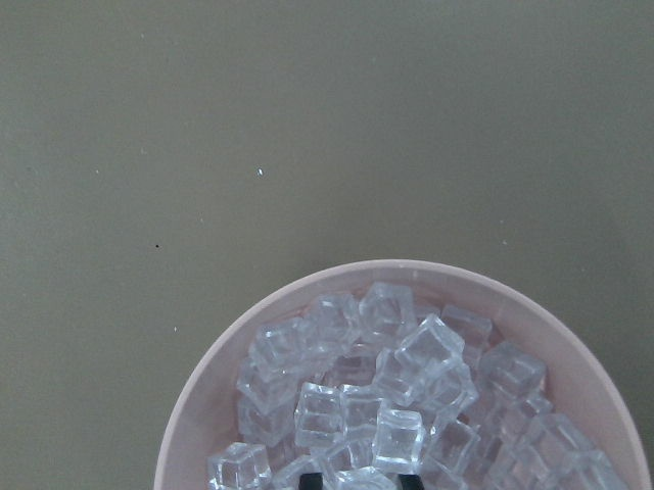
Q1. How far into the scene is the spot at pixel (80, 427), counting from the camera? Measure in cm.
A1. It's 31.4 cm away.

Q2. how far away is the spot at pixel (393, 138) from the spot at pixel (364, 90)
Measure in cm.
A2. Around 4.1 cm.

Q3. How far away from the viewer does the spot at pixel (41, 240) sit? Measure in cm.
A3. 33.3 cm from the camera.

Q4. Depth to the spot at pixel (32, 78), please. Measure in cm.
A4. Roughly 35.2 cm.

